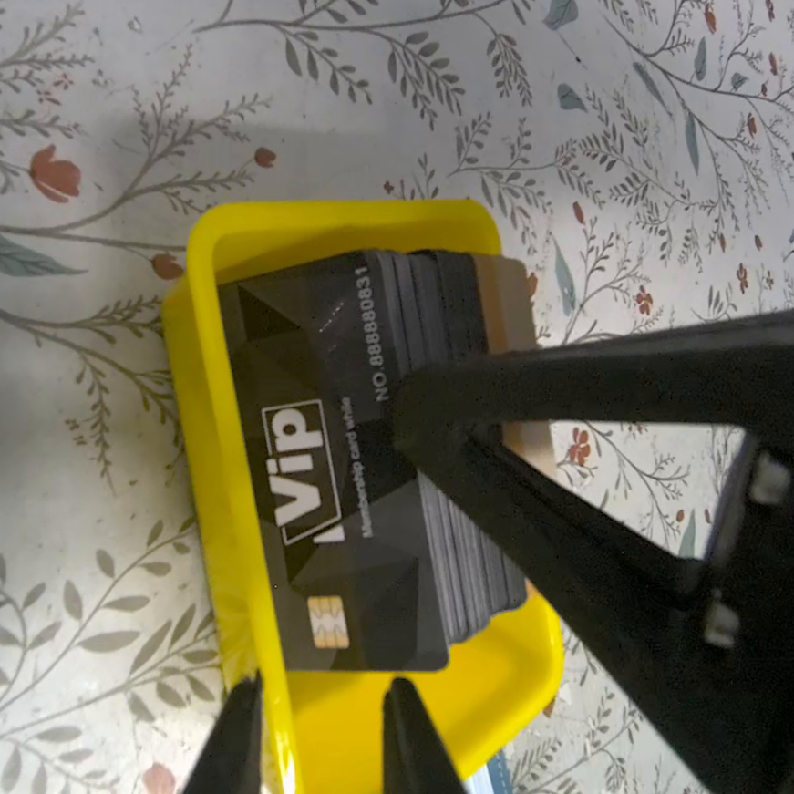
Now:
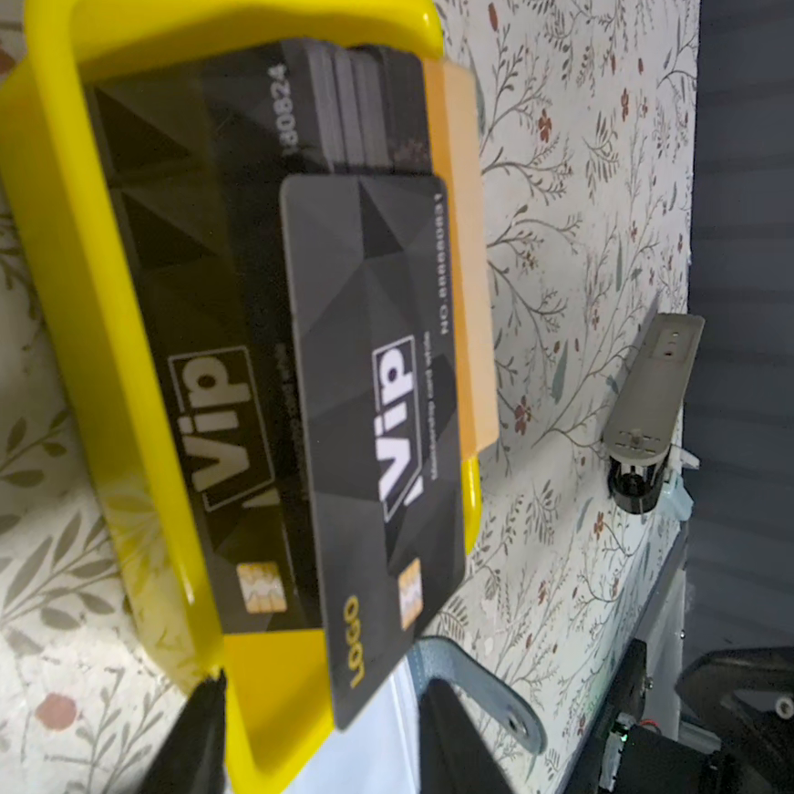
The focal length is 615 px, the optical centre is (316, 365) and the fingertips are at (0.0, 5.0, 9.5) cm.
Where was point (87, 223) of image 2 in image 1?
[214, 380]
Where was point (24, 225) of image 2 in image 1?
[176, 378]
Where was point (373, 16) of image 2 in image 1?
[432, 229]
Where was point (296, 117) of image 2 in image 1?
[374, 301]
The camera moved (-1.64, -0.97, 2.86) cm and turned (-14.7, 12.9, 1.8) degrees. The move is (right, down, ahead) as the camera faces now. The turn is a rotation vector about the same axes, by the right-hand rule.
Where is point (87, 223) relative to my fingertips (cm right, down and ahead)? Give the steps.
In image 1: (214, 380)
Lens distortion: small
With the camera's turn undone = (214, 380) rotated by (14.7, -12.9, -1.8) degrees = (56, 220)
Shift in x = 56 − 87 = -31 px
Pixels from centre = 56 − 316 = -260 px
Depth = (focal length × move right − pixels from centre × move ahead) ÷ shift = (615 × (-1.64) − (-260) × 2.86) ÷ (-31) = (-1008.6 − (-743.6)) ÷ (-31) = -265 ÷ (-31) = 8.5 cm
Right of the camera = (x − centre x) × depth ÷ focal length = (87 − 316) × 8.5 ÷ 615 = -3.2 cm
Down from the camera = (y − centre y) × depth ÷ focal length = (223 − 365) × 8.5 ÷ 615 = -2.0 cm
Offset = (right, down, depth) − fingertips = (-3.2, -2.0, 8.5) − (0.0, 5.0, 9.5) = (-3.2, -7.0, -1.0) cm
Is that point where the fingertips would close? no
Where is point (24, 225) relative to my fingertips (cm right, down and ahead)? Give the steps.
In image 1: (176, 378)
Lens distortion: small
With the camera's turn undone = (176, 378) rotated by (14.7, -12.9, -1.8) degrees = (10, 218)
Shift in x = 10 − 24 = -14 px
Pixels from centre = 10 − 316 = -306 px
Depth = (focal length × move right − pixels from centre × move ahead) ÷ shift = (615 × (-1.64) − (-306) × 2.86) ÷ (-14) = (-1008.6 − (-875.16)) ÷ (-14) = -133.44 ÷ (-14) = 9.5 cm
Right of the camera = (x − centre x) × depth ÷ focal length = (24 − 316) × 9.5 ÷ 615 = -4.5 cm
Down from the camera = (y − centre y) × depth ÷ focal length = (225 − 365) × 9.5 ÷ 615 = -2.2 cm
Offset = (right, down, depth) − fingertips = (-4.5, -2.2, 9.5) − (0.0, 5.0, 9.5) = (-4.5, -7.2, 0.0) cm
Is that point where the fingertips would close? no
